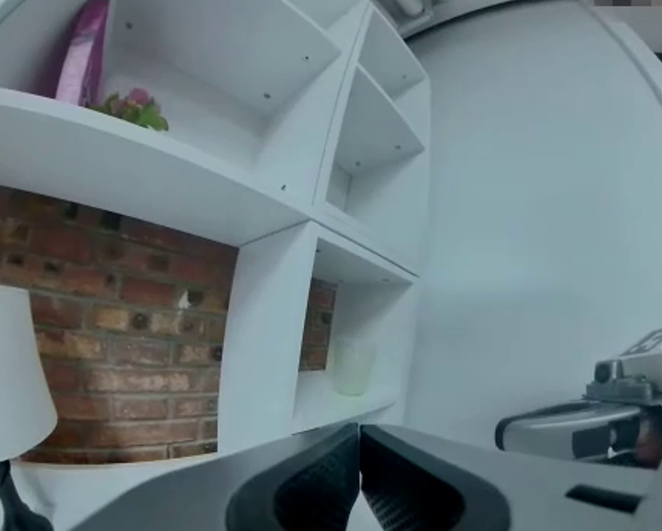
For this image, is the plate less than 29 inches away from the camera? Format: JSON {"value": null}
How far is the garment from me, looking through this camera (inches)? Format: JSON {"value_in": null}
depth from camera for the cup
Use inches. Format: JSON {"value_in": 14.5}
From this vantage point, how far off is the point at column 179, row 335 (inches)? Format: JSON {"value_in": 16.4}
